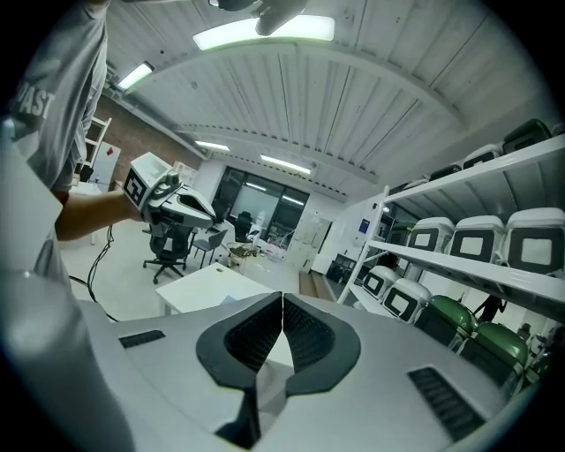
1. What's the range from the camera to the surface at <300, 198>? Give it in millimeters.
4580 mm
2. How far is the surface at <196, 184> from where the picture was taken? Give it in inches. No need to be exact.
181 in
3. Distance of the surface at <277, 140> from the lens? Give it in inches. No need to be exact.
100 in
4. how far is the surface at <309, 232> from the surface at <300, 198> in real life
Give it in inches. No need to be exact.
52 in
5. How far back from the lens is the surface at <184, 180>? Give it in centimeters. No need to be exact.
408 cm
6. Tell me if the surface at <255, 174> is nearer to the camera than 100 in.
no
